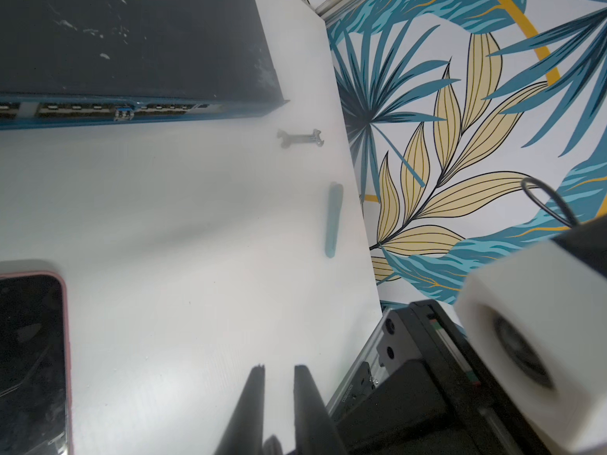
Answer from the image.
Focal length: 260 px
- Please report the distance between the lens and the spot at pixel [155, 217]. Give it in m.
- 0.236 m
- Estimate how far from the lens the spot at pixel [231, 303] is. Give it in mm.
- 297 mm
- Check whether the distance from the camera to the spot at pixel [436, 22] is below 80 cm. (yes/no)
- yes
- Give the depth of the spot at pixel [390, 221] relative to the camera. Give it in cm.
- 70.1 cm
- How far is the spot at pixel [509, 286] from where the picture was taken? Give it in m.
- 0.066 m
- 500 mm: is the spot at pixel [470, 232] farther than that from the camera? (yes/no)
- yes
